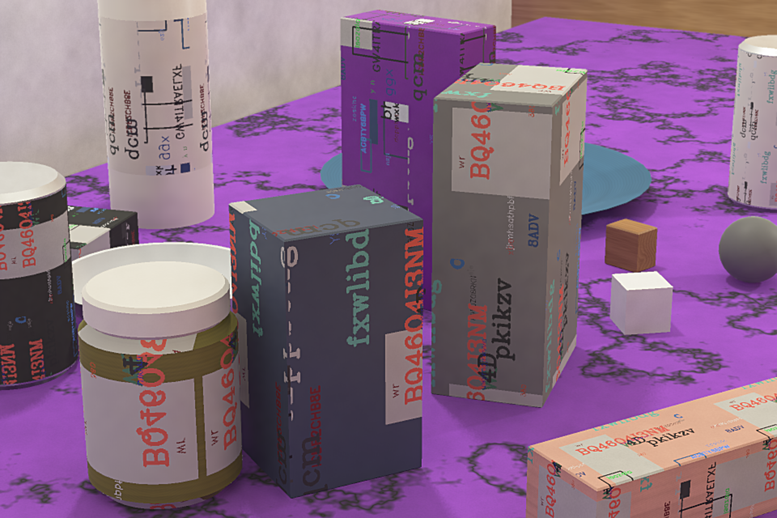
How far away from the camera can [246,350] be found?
725 mm

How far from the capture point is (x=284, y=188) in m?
1.191

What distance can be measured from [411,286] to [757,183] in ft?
1.644

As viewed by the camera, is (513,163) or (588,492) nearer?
(588,492)

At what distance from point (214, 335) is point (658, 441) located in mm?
203

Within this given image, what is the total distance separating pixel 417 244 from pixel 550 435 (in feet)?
0.455

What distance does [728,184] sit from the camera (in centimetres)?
115.4

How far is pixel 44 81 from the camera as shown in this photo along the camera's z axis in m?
1.263

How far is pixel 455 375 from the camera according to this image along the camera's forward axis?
2.650 feet

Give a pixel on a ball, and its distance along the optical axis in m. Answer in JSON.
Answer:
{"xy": [749, 249], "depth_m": 0.959}

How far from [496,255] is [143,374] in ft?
0.671

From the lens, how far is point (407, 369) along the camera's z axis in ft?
2.339

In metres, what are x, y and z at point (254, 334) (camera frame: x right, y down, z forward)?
(-0.063, 0.035, 0.712)

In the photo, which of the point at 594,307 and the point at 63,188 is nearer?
the point at 63,188

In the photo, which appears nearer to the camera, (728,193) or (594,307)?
(594,307)

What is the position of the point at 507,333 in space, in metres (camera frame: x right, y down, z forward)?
(0.062, 0.039, 0.791)

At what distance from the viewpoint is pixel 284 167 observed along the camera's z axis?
1.249 meters

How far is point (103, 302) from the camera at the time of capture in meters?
0.669
